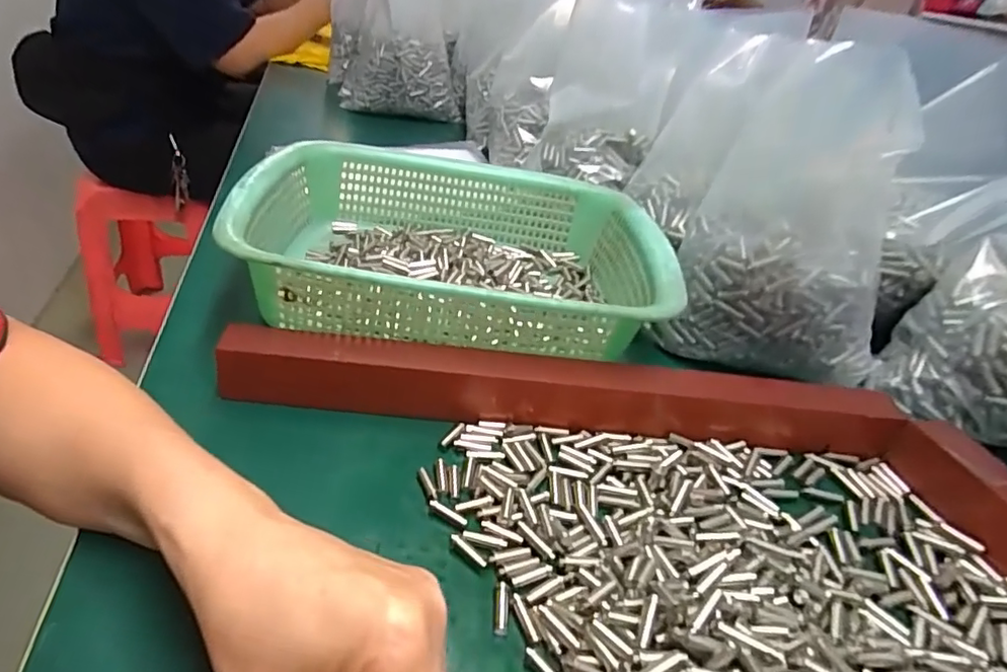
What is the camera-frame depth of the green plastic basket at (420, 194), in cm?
44.3
